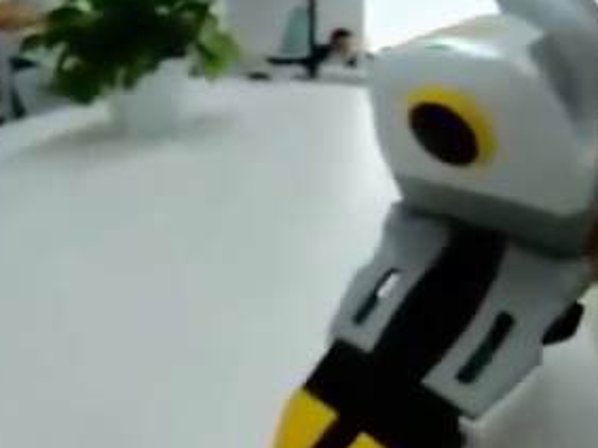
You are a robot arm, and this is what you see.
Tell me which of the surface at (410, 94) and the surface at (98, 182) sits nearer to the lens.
The surface at (410, 94)

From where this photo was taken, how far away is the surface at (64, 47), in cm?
About 62.1cm

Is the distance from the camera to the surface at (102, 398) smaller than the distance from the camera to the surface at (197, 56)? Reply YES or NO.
YES

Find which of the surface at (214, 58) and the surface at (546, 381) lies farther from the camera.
The surface at (214, 58)

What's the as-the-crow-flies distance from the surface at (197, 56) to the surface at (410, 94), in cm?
About 65.2cm

